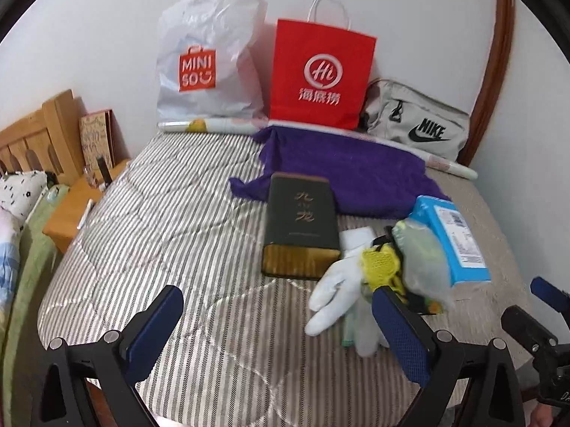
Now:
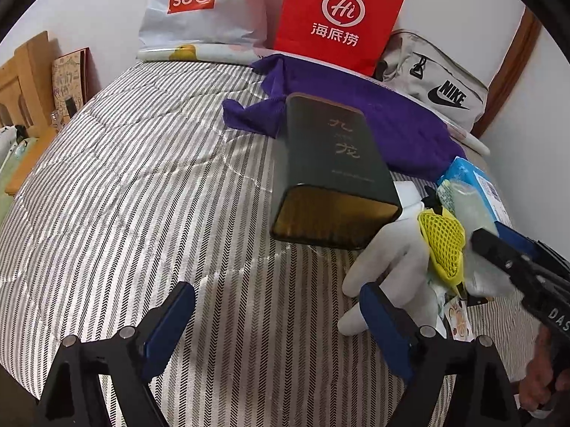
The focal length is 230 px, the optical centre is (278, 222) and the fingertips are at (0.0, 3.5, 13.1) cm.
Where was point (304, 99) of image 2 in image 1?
[282, 178]
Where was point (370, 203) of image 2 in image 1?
[320, 250]
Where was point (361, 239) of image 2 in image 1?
[321, 273]
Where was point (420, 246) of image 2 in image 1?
[354, 275]
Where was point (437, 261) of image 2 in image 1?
[370, 283]
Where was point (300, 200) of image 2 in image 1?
[277, 251]
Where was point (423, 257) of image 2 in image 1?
[356, 282]
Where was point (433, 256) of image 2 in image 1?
[367, 281]
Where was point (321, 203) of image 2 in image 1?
[291, 252]
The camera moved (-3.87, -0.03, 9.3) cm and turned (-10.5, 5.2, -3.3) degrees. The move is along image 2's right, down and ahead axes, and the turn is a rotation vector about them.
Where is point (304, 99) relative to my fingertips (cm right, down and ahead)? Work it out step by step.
Same point in image 1: (282, 178)
Lens distortion: too large to triangulate
Estimated depth ≈ 18.0 cm
Right of the camera ≈ 2.3 cm
Down from the camera ≈ -10.8 cm
From the fingertips = (right, down, depth) - fingertips = (2.3, -10.8, 18.0) - (0.0, 3.5, 13.1) = (2.3, -14.3, 4.9) cm
If I closed now, would that point be between the fingertips? no
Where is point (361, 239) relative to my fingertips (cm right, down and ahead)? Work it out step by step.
Same point in image 1: (321, 273)
Lens distortion: small
Without the rotation = (321, 273) rotated by (10.5, -5.2, 3.3) degrees = (297, 231)
Shift in x = 297 - 361 = -64 px
Pixels from centre = 297 - 278 = 19 px
Depth = (focal length · move right - pixels from centre · move ahead) / shift = (230 · (-3.87) - 19 · 9.3) / (-64) = (-890.1 - 176.7) / (-64) = -1066.8 / (-64) = 16.7 cm
Right of the camera ≈ 6.4 cm
Down from the camera ≈ 1.4 cm
From the fingertips = (right, down, depth) - fingertips = (6.4, 1.4, 16.7) - (0.0, 3.5, 13.1) = (6.4, -2.1, 3.6) cm
If I closed now, would that point be between the fingertips? no
